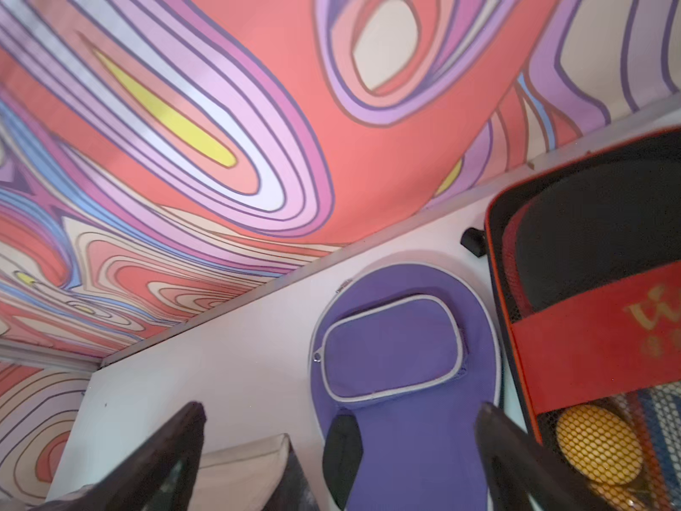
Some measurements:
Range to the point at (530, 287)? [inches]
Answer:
9.3 in
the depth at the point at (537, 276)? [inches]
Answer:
9.4 in
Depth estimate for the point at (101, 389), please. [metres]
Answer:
0.651 m
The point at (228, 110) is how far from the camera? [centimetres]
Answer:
29.2 cm
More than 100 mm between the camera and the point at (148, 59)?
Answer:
yes
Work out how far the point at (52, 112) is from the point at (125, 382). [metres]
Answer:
0.533 m
